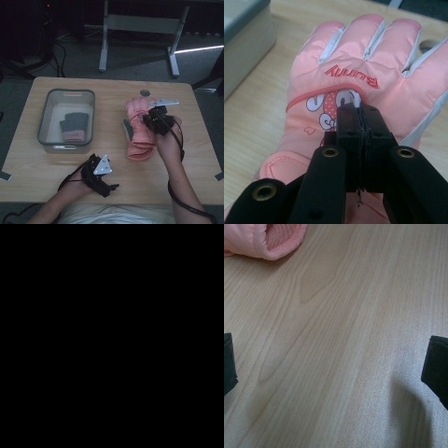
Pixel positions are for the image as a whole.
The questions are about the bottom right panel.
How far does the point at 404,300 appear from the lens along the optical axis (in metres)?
0.141

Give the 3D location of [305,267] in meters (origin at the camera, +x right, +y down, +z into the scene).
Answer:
(-0.024, -0.053, 0.155)

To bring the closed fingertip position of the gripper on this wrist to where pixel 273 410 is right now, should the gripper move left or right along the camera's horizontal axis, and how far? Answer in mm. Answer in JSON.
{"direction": "left", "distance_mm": 26}

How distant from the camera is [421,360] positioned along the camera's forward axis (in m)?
0.118

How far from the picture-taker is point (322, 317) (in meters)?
0.130

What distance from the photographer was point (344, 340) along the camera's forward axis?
12.2cm

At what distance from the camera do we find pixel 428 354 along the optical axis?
91 millimetres

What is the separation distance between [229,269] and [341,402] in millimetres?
133

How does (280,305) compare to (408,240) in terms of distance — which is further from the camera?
(408,240)

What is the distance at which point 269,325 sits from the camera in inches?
4.95

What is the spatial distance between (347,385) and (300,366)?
0.028m

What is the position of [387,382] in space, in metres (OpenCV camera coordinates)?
(0.027, 0.024, 0.111)

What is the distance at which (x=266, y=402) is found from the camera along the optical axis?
10.1cm

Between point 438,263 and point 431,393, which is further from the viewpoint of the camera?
point 438,263

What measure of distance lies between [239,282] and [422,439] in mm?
150

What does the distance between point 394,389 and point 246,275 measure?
0.130m

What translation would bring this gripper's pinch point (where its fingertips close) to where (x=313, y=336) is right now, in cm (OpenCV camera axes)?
(-0.9, -0.7, 0.9)

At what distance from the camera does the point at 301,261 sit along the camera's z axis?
15.8 cm

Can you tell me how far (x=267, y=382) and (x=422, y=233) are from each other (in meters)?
0.172

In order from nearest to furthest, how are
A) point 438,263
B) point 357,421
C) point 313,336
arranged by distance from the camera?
point 357,421, point 313,336, point 438,263

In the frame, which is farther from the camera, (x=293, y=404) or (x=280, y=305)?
(x=280, y=305)

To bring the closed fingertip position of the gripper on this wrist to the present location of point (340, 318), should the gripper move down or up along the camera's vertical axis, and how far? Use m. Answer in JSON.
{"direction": "up", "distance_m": 0.019}

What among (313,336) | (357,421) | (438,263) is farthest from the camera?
(438,263)

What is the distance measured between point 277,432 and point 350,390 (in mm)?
42

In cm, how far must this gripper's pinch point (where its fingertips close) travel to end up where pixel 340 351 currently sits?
0.9

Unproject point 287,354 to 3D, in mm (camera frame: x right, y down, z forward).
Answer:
(-28, 11, 116)

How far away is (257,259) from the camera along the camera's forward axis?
0.524 ft
